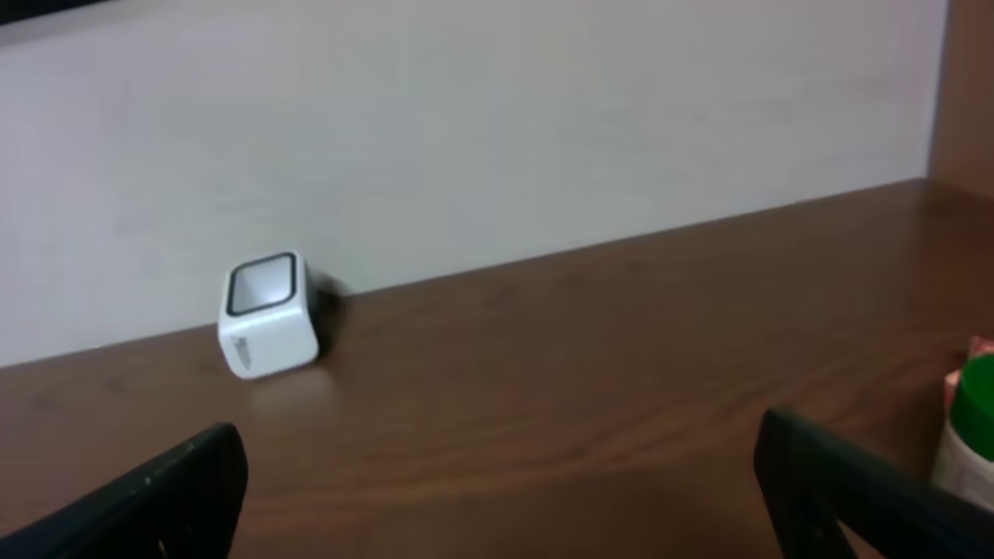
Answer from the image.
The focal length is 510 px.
Lateral offset, tool tip to the scanner @ <271, 315> (inches)? Round it. Don't use digits.
Left nine inches
Distance, please: fingertips to the bottle @ <969, 427>. In inches, please. Round it. Don't use digits.
Ten inches
